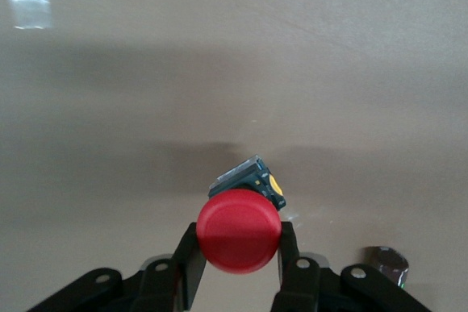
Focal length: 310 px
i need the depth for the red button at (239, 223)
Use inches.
Looks like 5.3 inches.
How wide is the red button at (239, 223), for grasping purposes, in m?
Around 0.037 meters across.
